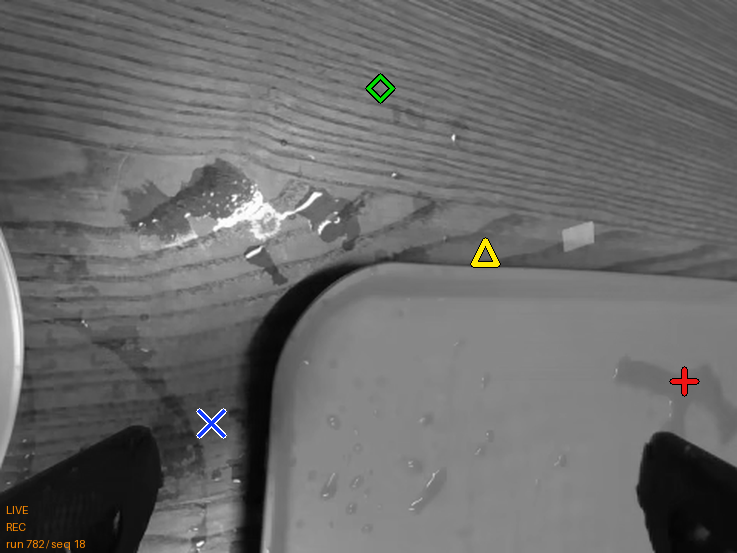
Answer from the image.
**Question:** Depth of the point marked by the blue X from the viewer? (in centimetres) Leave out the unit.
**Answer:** 18.3

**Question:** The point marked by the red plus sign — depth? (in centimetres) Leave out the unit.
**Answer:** 32.5

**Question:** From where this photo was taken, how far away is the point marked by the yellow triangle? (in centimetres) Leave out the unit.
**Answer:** 23.7

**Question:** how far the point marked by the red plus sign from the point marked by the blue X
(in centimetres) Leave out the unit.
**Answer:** 30.7

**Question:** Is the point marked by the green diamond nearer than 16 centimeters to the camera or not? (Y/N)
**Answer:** N

